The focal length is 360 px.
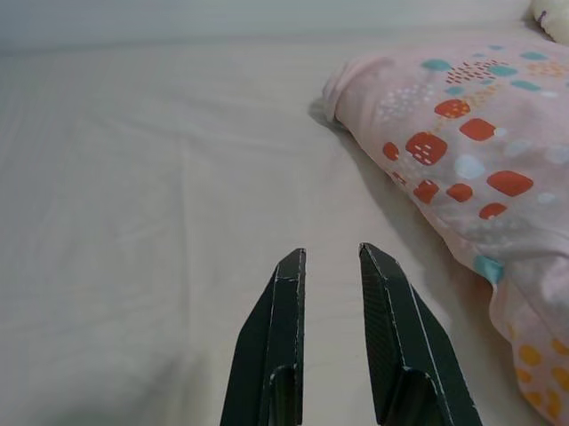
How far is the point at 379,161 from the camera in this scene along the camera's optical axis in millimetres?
453

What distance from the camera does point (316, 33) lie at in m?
0.790

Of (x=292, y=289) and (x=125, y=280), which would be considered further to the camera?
(x=125, y=280)

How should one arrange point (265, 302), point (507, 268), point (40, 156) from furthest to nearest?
point (40, 156) → point (507, 268) → point (265, 302)

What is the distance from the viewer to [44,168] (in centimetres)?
46.8

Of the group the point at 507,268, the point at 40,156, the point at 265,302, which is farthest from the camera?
the point at 40,156

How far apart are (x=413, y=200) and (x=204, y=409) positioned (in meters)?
0.291

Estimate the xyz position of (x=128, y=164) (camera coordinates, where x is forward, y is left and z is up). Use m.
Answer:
(0.479, 0.211, 0.064)

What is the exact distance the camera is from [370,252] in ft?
0.333

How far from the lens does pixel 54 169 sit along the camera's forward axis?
1.531 ft

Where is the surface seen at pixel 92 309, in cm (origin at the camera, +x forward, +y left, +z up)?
(33.9, 18.4, -9.1)

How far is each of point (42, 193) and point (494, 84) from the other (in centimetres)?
53.5

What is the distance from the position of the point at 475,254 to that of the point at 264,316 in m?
0.299

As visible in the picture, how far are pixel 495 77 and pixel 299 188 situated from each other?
0.253 m

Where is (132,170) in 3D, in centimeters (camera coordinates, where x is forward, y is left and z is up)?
(47.1, 20.3, 5.4)

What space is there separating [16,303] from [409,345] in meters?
0.391

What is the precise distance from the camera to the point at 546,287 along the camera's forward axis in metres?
0.267

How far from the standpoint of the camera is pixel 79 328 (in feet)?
1.070

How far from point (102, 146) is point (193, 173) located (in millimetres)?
144

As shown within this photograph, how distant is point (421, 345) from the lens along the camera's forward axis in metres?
0.071

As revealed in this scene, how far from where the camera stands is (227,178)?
1.538ft

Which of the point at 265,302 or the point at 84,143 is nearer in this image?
the point at 265,302

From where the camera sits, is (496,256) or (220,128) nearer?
(496,256)
